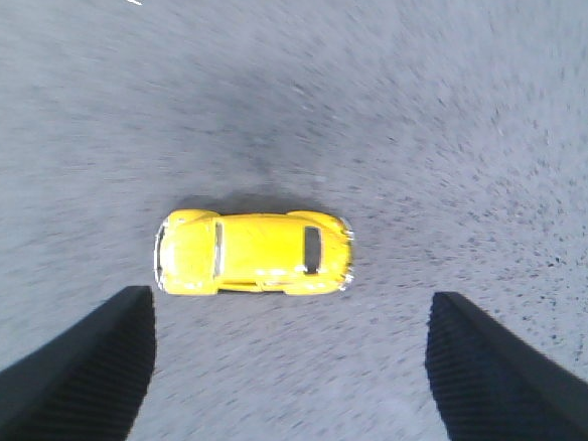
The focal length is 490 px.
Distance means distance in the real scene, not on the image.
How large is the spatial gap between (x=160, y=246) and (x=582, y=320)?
23.8 centimetres

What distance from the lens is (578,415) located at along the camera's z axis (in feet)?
0.225

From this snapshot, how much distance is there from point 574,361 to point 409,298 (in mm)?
95

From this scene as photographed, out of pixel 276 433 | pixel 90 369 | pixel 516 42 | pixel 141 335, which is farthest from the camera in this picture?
pixel 516 42

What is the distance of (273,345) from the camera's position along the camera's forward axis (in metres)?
0.287

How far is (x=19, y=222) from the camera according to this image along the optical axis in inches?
12.01

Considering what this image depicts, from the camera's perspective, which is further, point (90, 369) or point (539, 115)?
point (539, 115)

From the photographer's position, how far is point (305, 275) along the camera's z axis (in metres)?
0.258

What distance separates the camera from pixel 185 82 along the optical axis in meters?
0.312

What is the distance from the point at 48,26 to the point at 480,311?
0.329 metres

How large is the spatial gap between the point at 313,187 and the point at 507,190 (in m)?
0.114

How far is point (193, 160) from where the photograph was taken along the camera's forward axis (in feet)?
1.002

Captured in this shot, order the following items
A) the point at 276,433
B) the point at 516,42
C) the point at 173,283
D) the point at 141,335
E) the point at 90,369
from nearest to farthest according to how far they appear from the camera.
the point at 90,369 < the point at 141,335 < the point at 173,283 < the point at 276,433 < the point at 516,42

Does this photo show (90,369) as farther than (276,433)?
No

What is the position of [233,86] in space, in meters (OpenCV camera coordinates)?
(-0.038, -0.085, 0.310)

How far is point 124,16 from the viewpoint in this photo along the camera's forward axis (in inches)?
12.54

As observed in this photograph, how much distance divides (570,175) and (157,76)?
0.844 feet

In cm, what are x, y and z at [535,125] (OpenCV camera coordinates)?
(14.4, -5.7, 29.6)

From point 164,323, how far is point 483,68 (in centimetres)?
24.5

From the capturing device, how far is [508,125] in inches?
11.69

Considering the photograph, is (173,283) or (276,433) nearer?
(173,283)

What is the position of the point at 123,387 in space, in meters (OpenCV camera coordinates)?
(-0.034, 0.033, 0.100)

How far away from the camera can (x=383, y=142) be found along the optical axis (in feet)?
0.984
